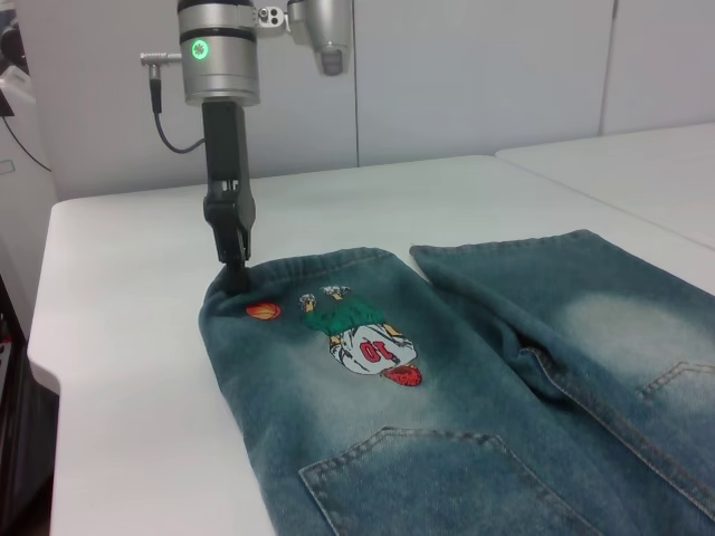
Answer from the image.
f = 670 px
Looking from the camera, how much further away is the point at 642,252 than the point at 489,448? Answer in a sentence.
The point at 642,252 is farther by 25.6 cm.
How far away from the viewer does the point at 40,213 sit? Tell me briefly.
Roughly 145.7 cm from the viewpoint.
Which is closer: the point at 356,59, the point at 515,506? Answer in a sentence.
The point at 515,506 is closer to the camera.
